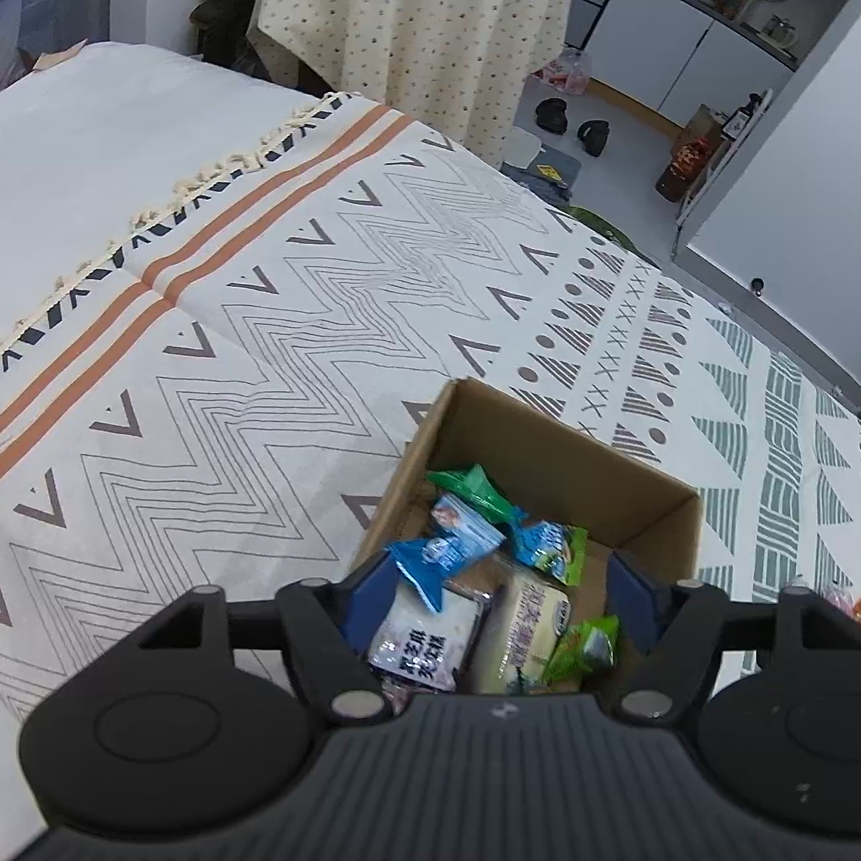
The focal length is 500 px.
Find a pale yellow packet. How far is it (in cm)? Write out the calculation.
Pixel: (532, 626)
Edges: (482, 625), (552, 652)
Apparent size = sqrt((552 - 482)^2 + (652 - 625)^2) = 75 px
Real size: about 4.1 cm
Depth = focal length * real size / apparent size = 500 * 4.1 / 75 = 27.3 cm
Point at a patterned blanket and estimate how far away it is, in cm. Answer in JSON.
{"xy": [257, 371], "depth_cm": 32.3}
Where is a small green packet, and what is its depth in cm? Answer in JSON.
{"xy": [585, 646], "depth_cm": 24.1}
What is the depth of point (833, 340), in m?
1.382
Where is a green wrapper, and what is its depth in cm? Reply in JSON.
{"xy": [472, 491], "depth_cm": 27.8}
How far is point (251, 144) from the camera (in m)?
0.438
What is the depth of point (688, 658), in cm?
7.1
